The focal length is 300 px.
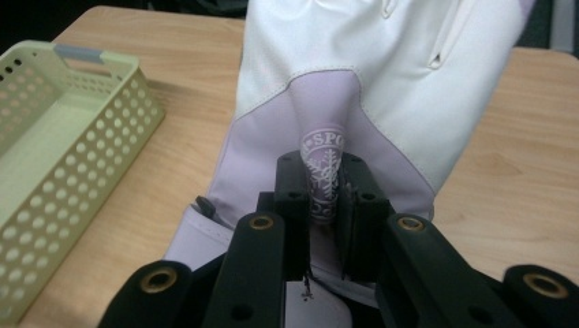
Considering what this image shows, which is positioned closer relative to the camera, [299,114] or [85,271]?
[299,114]

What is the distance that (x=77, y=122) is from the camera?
1.330 feet

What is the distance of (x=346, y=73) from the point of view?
0.083 metres

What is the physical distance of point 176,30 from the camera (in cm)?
49.2

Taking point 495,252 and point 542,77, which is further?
point 542,77

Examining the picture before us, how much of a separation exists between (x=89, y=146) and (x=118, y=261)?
0.118 m

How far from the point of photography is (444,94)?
0.092 meters

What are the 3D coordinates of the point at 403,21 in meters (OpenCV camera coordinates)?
(0.035, -0.043, 0.090)

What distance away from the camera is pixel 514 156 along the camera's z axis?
0.976 feet

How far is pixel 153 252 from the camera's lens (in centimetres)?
29.5

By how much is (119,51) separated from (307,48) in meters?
0.508

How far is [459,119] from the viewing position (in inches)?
3.66

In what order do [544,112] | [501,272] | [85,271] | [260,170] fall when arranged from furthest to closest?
1. [544,112]
2. [85,271]
3. [501,272]
4. [260,170]

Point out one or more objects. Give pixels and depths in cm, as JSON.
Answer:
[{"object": "pale green perforated basket", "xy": [130, 108], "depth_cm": 33.1}]

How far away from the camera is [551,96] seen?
1.083 ft

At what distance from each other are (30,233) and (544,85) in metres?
0.550

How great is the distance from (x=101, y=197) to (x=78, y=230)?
1.54 inches

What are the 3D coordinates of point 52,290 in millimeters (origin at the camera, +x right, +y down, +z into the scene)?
(-231, 124, 288)
